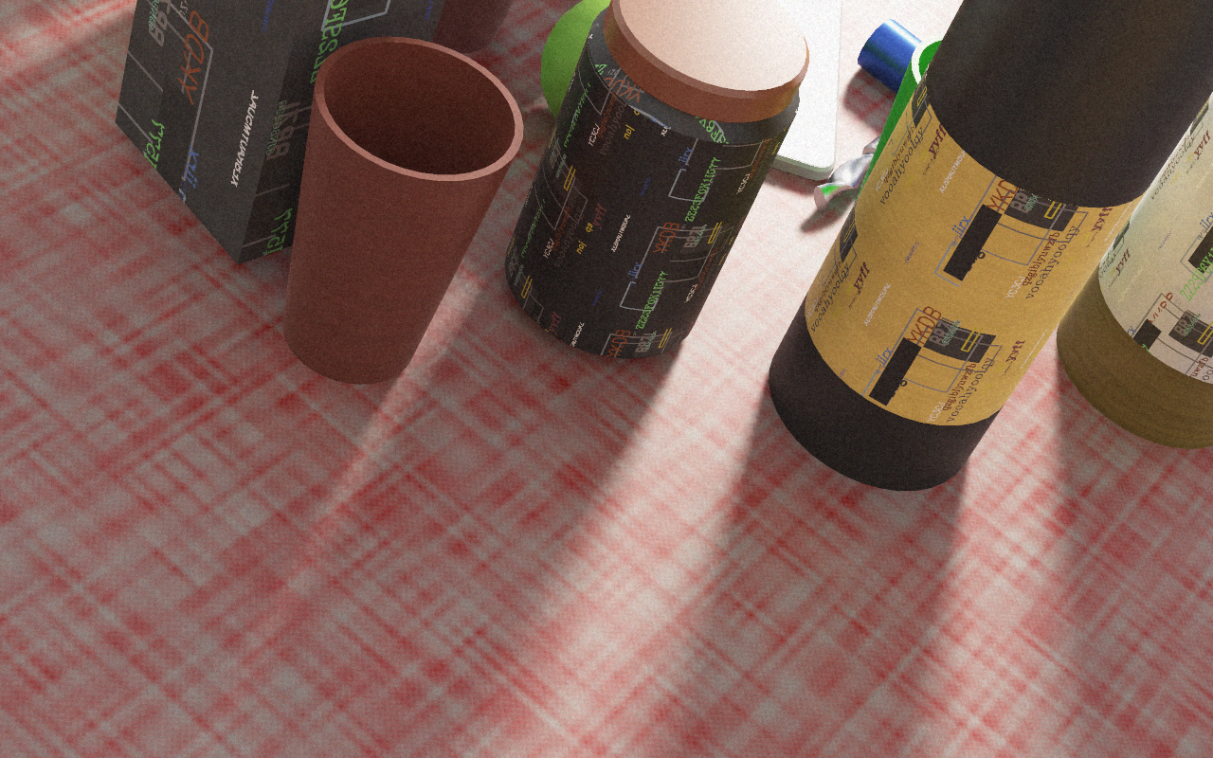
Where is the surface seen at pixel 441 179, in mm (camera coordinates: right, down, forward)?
(-54, -65, 669)

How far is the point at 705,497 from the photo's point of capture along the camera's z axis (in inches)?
30.22

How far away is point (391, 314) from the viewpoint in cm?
72.2

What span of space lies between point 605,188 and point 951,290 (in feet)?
0.423

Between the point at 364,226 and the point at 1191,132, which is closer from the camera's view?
the point at 364,226

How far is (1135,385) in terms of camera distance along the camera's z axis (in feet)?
2.799

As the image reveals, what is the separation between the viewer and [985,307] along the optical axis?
72.8cm

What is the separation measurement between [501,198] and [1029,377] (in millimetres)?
236

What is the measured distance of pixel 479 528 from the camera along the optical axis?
725 mm

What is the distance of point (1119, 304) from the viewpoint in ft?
2.780

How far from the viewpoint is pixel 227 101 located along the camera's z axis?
0.741 meters

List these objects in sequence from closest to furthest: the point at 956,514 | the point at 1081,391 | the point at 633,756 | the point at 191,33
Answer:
the point at 633,756 → the point at 191,33 → the point at 956,514 → the point at 1081,391

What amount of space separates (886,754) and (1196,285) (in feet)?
0.784

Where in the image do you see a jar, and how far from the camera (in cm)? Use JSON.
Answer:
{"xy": [654, 169], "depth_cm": 72.6}

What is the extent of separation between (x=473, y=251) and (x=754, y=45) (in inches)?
6.11

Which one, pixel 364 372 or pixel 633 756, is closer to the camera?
pixel 633 756

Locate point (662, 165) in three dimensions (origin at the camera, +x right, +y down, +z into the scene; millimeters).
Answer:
(20, -75, 724)

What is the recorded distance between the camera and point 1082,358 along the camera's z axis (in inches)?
34.28
